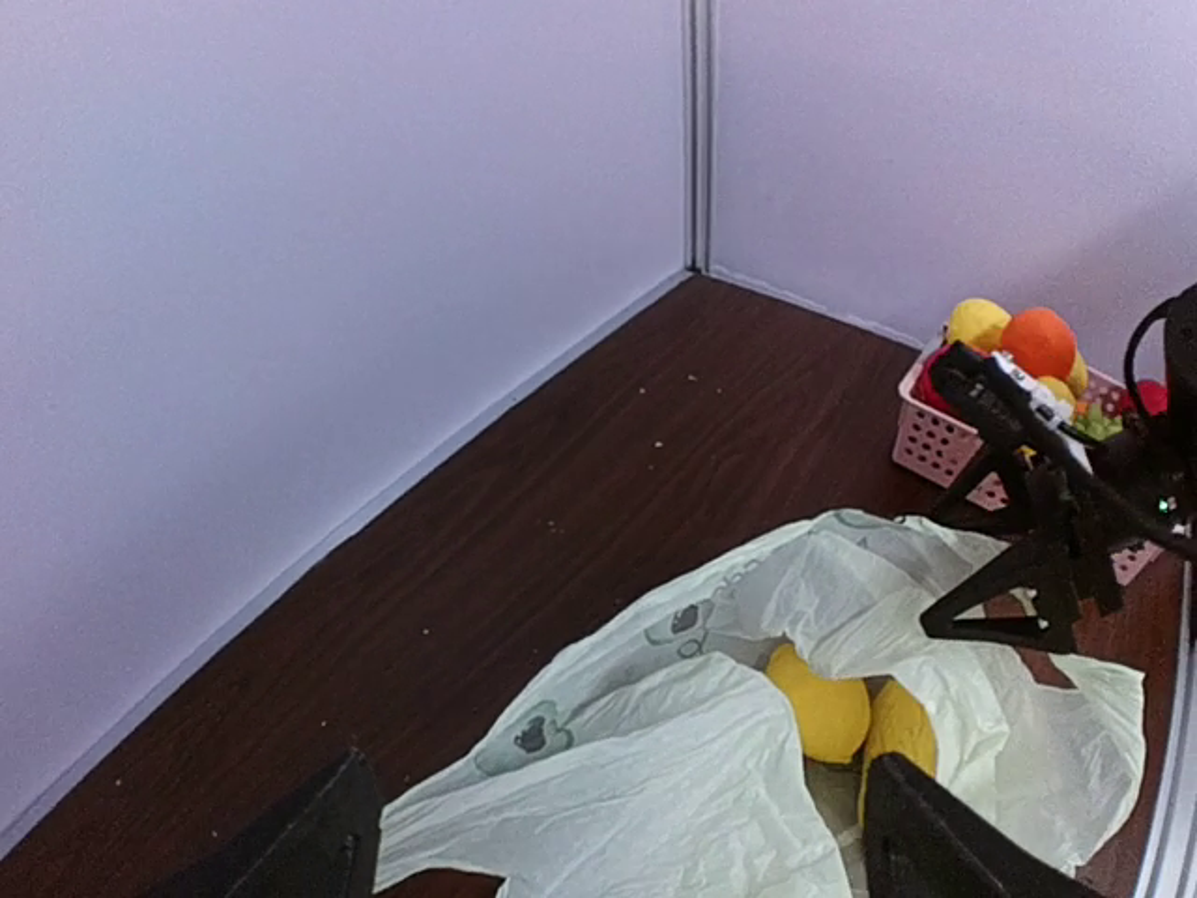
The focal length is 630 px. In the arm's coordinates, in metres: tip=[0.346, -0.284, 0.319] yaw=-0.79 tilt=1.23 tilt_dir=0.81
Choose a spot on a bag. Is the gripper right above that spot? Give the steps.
Bag: pixel (679, 749)
Where the gripper would land: below the picture
Error right in the picture ≈ 0.013 m
Error up in the picture ≈ 0.071 m
Picture right, in the arm's axes = (cos(yaw), sin(yaw)) = (cos(-0.79), sin(-0.79)) = (0.704, -0.710)
Picture up, in the arm's axes = (-sin(yaw), cos(yaw)) = (0.710, 0.704)
Move = error right × picture right + error up × picture up = 0.013 × (0.704, -0.710) + 0.071 × (0.710, 0.704) = (0.060, 0.041) m
Goal = tip + move = (0.346, -0.284) + (0.060, 0.041) = (0.406, -0.243) m
Distance to move = √(0.060² + 0.041²) = 0.073 m
Lined up (within 0.02 m)? 0.073 ≥ 0.02, so no
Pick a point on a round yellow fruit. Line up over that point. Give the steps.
Round yellow fruit: pixel (900, 728)
Where the gripper would land: below the picture
Error right in the picture ≈ 0.138 m
Error up in the picture ≈ 0.090 m
Picture right, in the arm's axes = (cos(yaw), sin(yaw)) = (cos(-0.79), sin(-0.79)) = (0.704, -0.710)
Picture up, in the arm's axes = (-sin(yaw), cos(yaw)) = (0.710, 0.704)
Move = error right × picture right + error up × picture up = 0.138 × (0.704, -0.710) + 0.090 × (0.710, 0.704) = (0.161, -0.035) m
Goal = tip + move = (0.346, -0.284) + (0.161, -0.035) = (0.507, -0.319) m
Distance to move = √(0.161² + (-0.035)²) = 0.165 m
Lined up before the move (within 0.02 m)? 0.165 ≥ 0.02, so no
